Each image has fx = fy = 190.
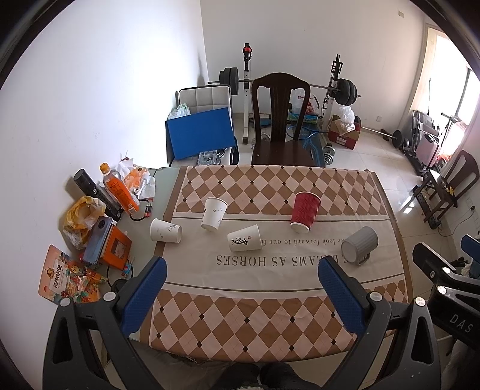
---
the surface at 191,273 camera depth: 0.504 metres
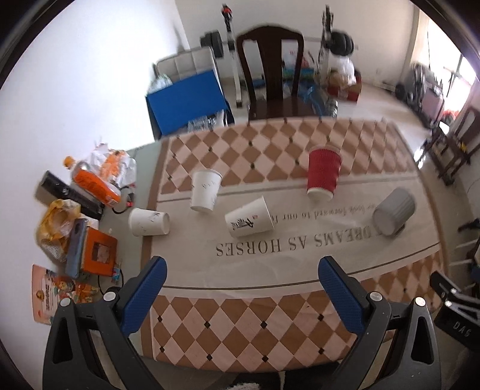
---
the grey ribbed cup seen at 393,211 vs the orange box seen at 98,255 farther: The orange box
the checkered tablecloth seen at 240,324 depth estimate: 0.330 metres
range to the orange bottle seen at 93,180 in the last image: 0.393 metres
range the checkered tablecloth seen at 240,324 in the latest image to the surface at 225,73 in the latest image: 2.355 metres
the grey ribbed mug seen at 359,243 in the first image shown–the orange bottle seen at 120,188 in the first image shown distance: 0.765 metres
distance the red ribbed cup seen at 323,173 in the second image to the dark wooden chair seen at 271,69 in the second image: 0.952 metres
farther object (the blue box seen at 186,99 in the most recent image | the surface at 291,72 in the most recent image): The surface at 291,72 in the most recent image
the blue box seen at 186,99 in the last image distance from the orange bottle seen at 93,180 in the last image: 0.786 metres
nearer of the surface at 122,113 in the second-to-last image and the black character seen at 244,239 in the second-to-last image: The black character seen at 244,239 in the second-to-last image
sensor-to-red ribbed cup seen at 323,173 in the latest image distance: 0.383 metres
